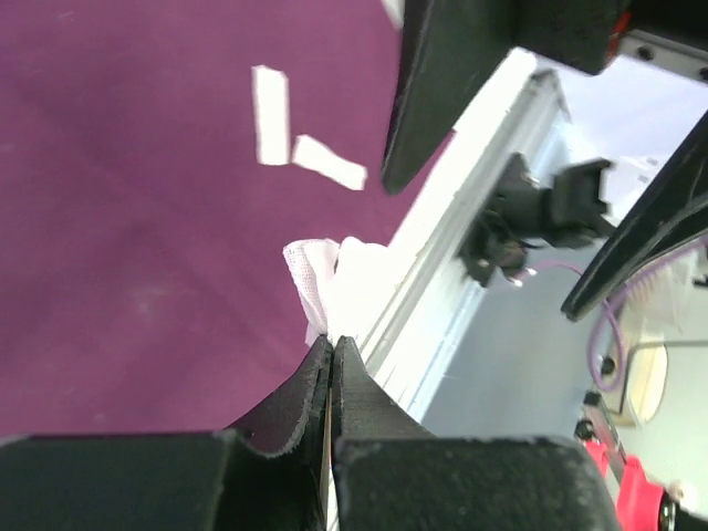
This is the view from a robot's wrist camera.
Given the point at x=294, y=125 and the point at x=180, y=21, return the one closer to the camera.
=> point at x=180, y=21
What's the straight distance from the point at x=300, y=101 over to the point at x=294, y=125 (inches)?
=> 0.9
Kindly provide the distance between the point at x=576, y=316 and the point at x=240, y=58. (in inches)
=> 11.1
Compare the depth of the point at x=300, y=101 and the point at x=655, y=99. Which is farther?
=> point at x=655, y=99
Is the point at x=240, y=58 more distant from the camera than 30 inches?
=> nope
